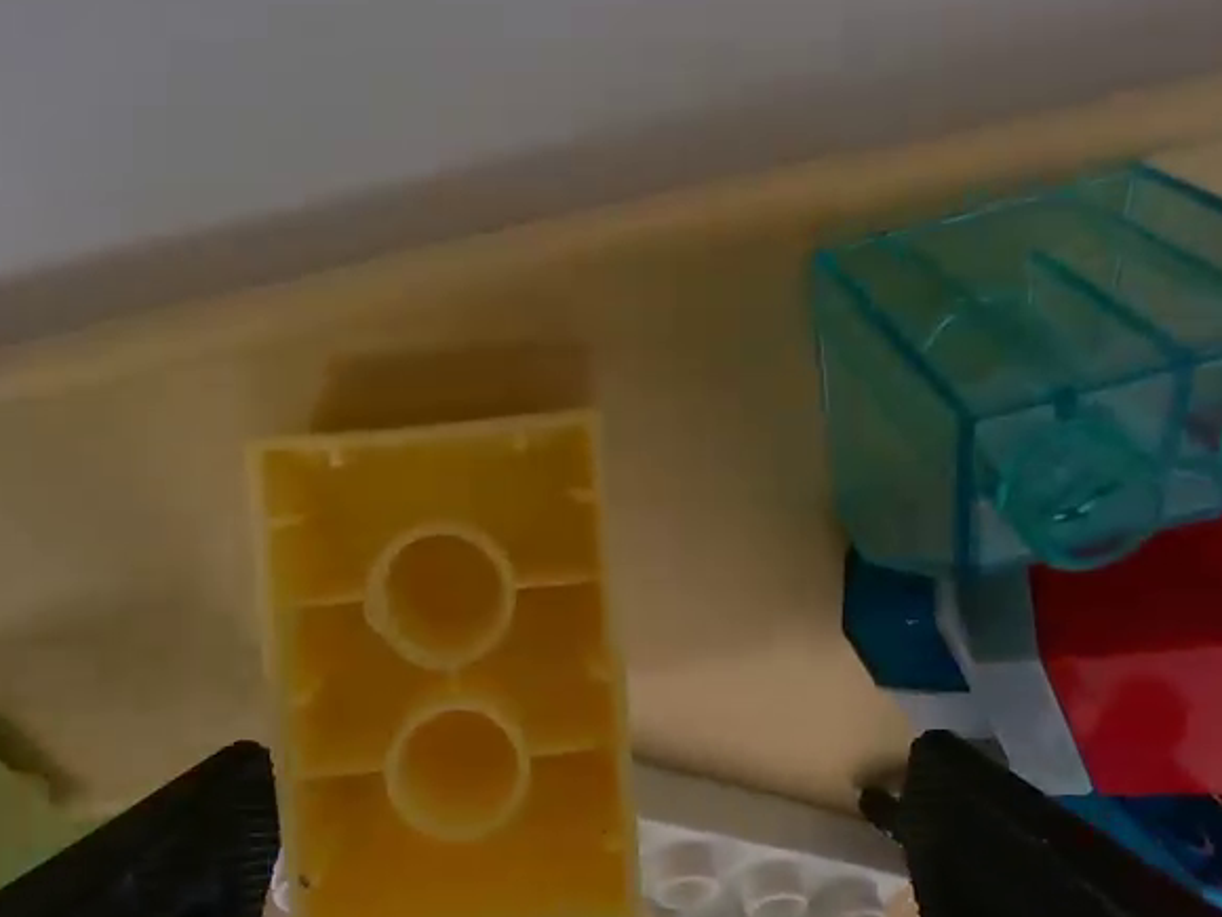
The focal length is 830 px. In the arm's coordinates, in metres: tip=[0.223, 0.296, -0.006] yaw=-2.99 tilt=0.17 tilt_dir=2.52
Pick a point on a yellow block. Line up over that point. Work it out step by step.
Yellow block: pixel (449, 688)
Spot straight below the gripper: (593, 783)
Offset right in the image ≈ -0.015 m
Offset up in the image ≈ 0.022 m
Image right, in the arm's axes = (cos(yaw), sin(yaw)) = (cos(-2.99), sin(-2.99)) = (-0.989, -0.151)
Image up, in the arm's axes = (-sin(yaw), cos(yaw)) = (0.151, -0.989)
Move = offset right × image right + offset up × image up = -0.015 × (-0.989, -0.151) + 0.022 × (0.151, -0.989) = (0.018, -0.019) m
New position = tip + move = (0.223, 0.296) + (0.018, -0.019) = (0.241, 0.277) m
Length of the move = √(0.018² + (-0.019)²) = 0.026 m
Already lined up (within 0.02 m)? 0.026 ≥ 0.02, so no
